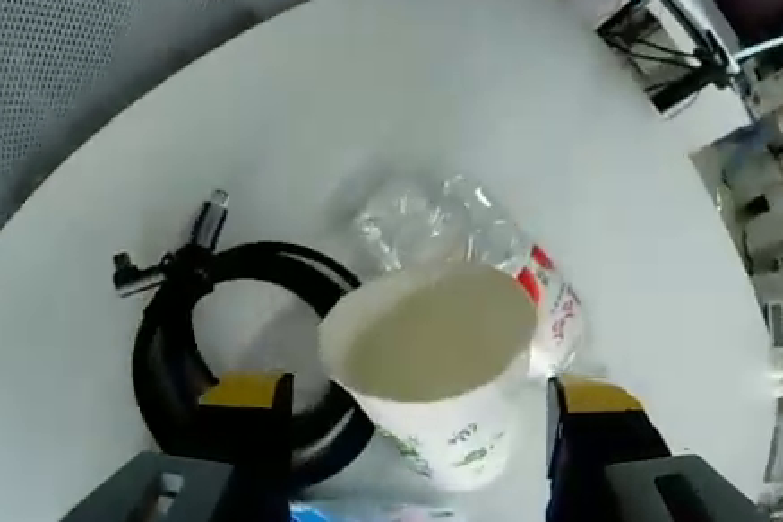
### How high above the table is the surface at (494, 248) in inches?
2.0 in.

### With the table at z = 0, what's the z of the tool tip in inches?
2.2 in.

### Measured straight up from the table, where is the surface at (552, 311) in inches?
2.2 in.

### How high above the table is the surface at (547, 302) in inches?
2.2 in.

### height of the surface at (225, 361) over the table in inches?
0.0 in.

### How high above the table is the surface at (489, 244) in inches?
1.9 in.

